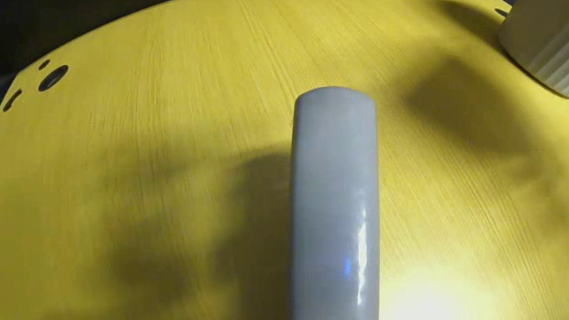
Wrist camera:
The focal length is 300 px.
Question: Give me the depth of pixel (474, 198).
Answer: The camera is 18.5 cm from pixel (474, 198).

Question: Give me the depth of pixel (458, 208).
Answer: The camera is 18.3 cm from pixel (458, 208).

Question: Give me the depth of pixel (562, 259).
Answer: The camera is 15.2 cm from pixel (562, 259).

Question: Give me the depth of pixel (203, 169).
Answer: The camera is 21.1 cm from pixel (203, 169).

Question: Give me the depth of pixel (117, 182).
Answer: The camera is 21.6 cm from pixel (117, 182).

Question: Give me the depth of pixel (360, 270).
Answer: The camera is 8.9 cm from pixel (360, 270).

Question: Estimate how far from the lens pixel (412, 149) is.
Answer: 20.9 cm from the camera.

Question: Not the pixel distance, the real one: how far is pixel (360, 270) from pixel (117, 182)?
Answer: Just about 20.9 cm.

